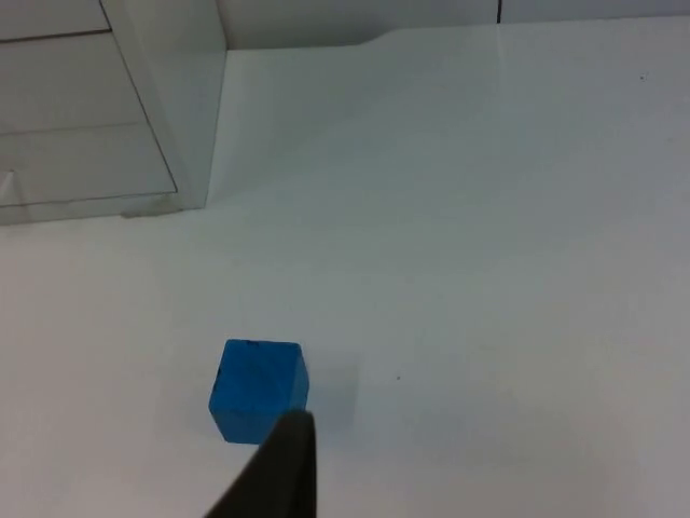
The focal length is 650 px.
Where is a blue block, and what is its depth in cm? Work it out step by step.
Location: (262, 380)
Edge pixels: (256, 444), (262, 341)
Size in the image = √((262 - 256)² + (444 - 341)²) = 103 px
Real size ≈ 6.7 cm
Distance from the camera = focal length × real size / size in the image = 650 × 6.7 / 103 = 42.3 cm
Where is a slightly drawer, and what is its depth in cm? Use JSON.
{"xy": [94, 162], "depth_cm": 52.8}
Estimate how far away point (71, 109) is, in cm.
48.6
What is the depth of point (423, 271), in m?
0.511
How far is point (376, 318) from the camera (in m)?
0.486
